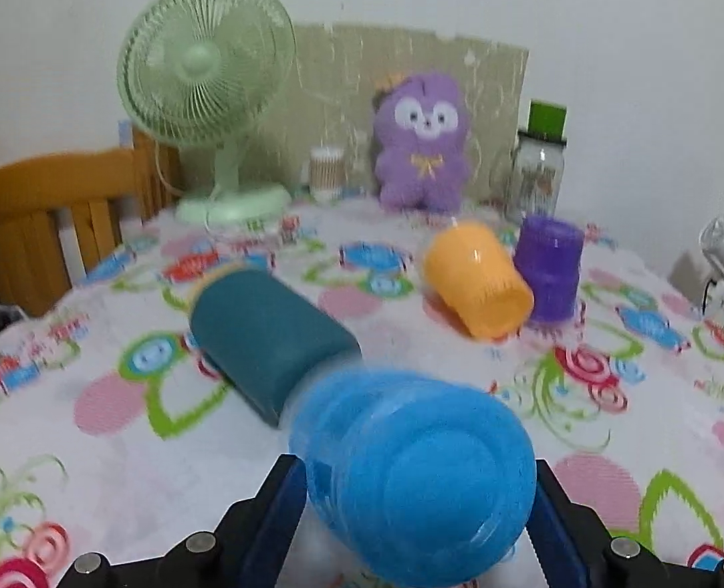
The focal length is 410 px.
In this photo, of pixel (630,417) and pixel (553,93), the more distant one is pixel (553,93).
As far as I can tell, pixel (559,392) is 241 millimetres from the camera.
The image puts pixel (174,470) at a depth of 181 millimetres.
From the viewpoint of this photo, pixel (699,272) is 734 millimetres away.
